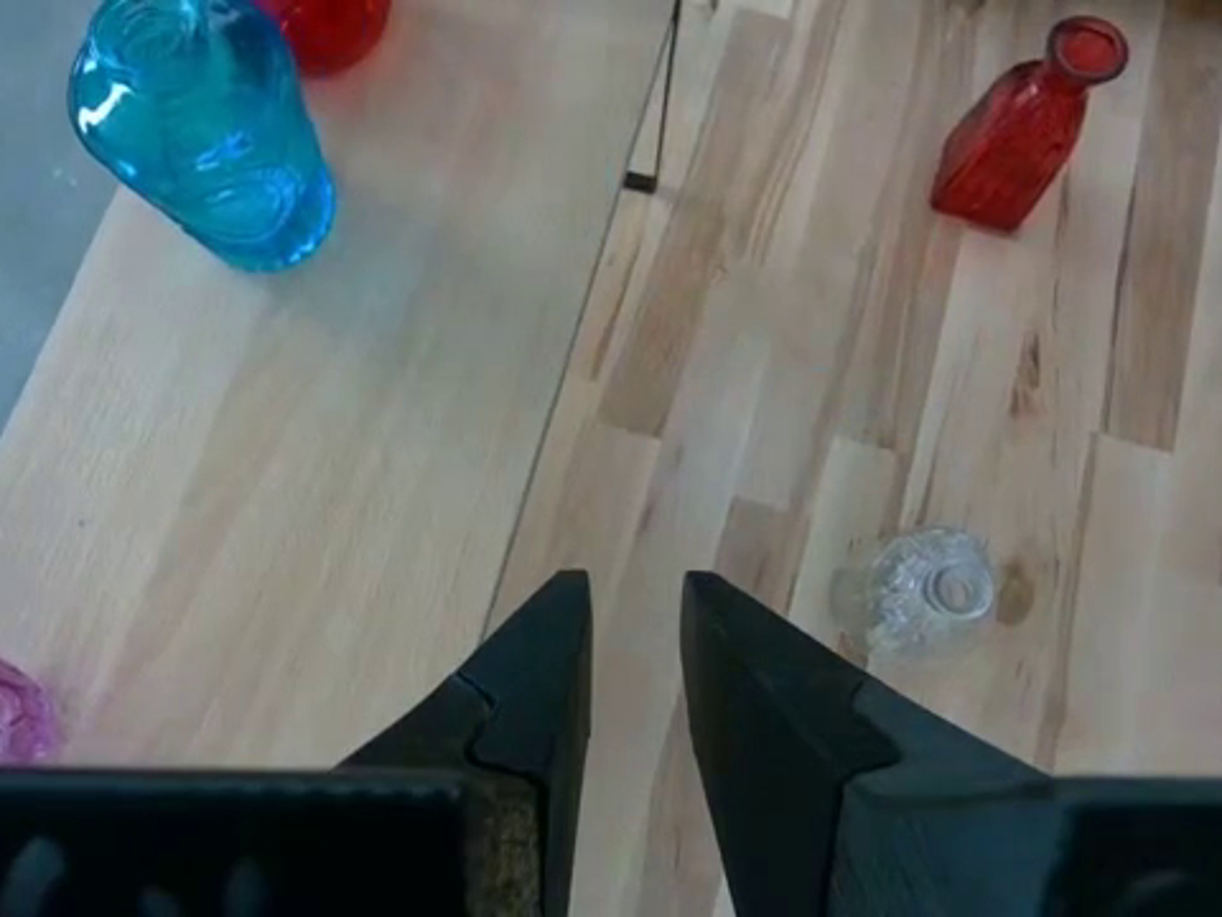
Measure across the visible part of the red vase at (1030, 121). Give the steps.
Real span ≈ 5.1 cm
Opposite edges: (989, 92), (1070, 150)
Apparent span = √((1070 − 989)² + (150 − 92)²) = 100 px
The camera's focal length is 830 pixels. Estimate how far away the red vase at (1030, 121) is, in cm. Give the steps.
Distance from the camera = focal length × real span ÷ apparent span = 830 × 5.1 ÷ 100 = 42.3 cm
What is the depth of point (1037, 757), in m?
0.406
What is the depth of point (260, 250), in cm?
28.7
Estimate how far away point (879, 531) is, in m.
0.436
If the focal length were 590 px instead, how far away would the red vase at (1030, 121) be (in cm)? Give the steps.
Distance from the camera = focal length × real span ÷ apparent span = 590 × 5.1 ÷ 100 = 30.1 cm
